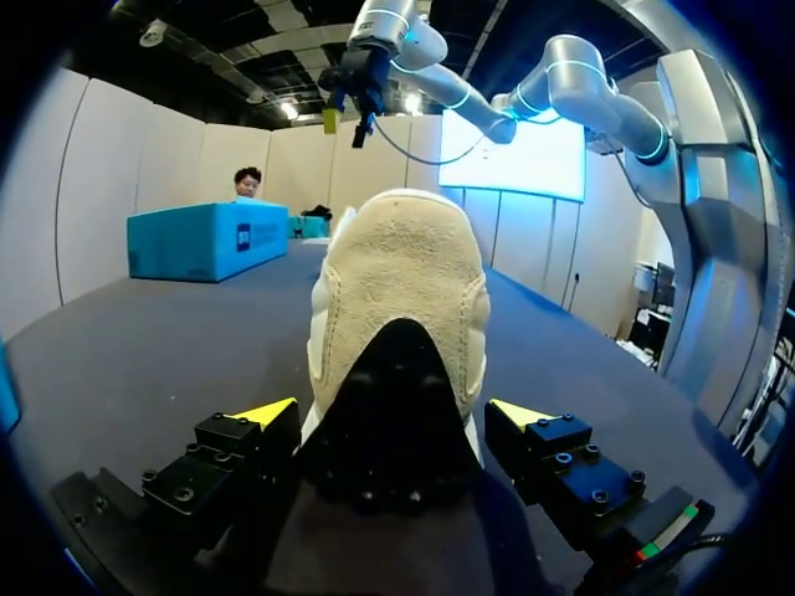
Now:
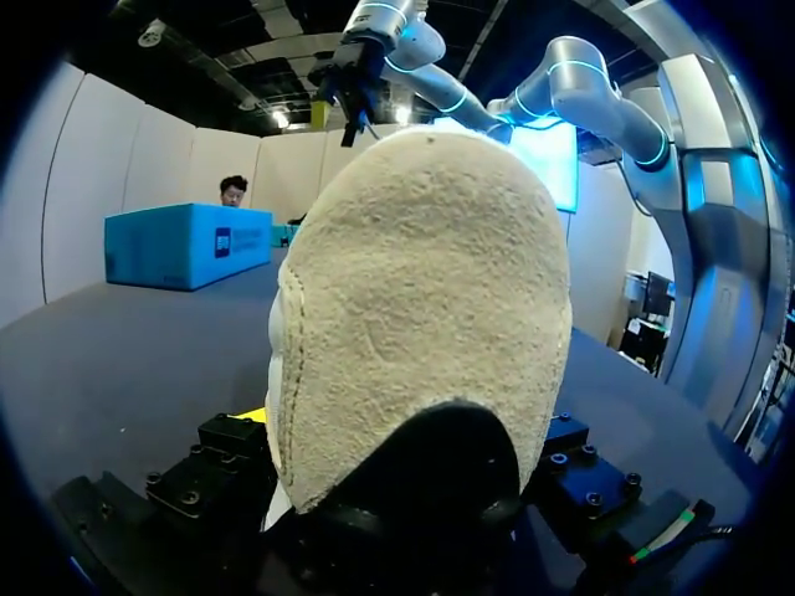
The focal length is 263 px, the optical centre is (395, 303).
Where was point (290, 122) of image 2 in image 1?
[299, 113]
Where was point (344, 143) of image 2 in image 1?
[355, 144]
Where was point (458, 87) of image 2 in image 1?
[462, 84]
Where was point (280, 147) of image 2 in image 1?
[290, 139]
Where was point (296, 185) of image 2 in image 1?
[308, 176]
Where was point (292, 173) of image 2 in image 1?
[304, 164]
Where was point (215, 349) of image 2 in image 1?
[248, 331]
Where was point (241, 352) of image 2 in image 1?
[271, 333]
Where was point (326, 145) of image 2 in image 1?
[336, 137]
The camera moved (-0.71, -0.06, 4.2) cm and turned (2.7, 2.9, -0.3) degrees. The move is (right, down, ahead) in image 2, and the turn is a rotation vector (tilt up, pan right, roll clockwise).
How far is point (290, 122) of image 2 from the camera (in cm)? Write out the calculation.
Match in image 1: (299, 113)
Lens distortion: too large to triangulate
Depth by eye ~ 388.0 cm
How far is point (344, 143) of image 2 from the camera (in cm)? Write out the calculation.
Match in image 1: (355, 144)
Lens distortion: too large to triangulate
Depth by eye ~ 36.1 cm
